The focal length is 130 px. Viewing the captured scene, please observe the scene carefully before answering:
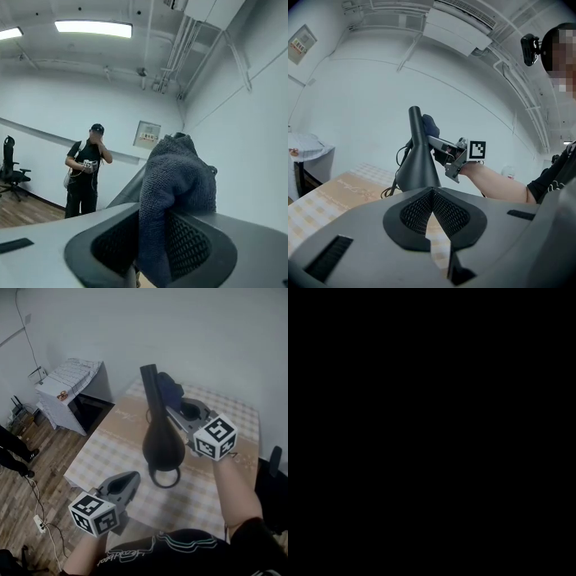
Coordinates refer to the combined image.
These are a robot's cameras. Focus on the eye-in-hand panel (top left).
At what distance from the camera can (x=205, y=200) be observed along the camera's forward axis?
0.325ft

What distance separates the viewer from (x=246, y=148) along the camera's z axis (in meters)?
0.853

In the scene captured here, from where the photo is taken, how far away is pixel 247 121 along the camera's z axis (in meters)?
0.892

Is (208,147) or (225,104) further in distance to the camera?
(208,147)

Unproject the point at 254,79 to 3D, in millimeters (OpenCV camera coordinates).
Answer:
(951, -554, 835)

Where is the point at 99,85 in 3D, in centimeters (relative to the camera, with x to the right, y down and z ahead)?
(-105.8, -135.9, 283.0)

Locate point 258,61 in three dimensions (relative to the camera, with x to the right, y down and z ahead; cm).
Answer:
(99.5, -71.8, 77.4)

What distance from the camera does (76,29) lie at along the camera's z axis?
55.82 inches

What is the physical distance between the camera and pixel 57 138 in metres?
2.649

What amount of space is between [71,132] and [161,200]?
3.001 m

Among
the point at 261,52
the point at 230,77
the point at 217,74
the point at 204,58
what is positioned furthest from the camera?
the point at 204,58

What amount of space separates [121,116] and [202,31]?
218.2cm

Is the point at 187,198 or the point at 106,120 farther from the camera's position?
the point at 106,120

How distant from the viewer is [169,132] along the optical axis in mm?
2724

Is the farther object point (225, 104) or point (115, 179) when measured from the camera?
point (115, 179)

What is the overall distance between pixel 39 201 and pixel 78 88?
9.050ft

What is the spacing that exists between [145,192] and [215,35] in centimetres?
246.7

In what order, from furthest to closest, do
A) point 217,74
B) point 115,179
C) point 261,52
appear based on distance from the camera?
point 115,179 → point 217,74 → point 261,52

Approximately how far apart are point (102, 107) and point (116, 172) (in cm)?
142.2

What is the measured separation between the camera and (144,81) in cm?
263.1

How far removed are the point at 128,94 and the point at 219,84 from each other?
1.960 metres

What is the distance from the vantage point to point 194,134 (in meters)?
2.011

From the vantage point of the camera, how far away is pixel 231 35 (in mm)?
1224
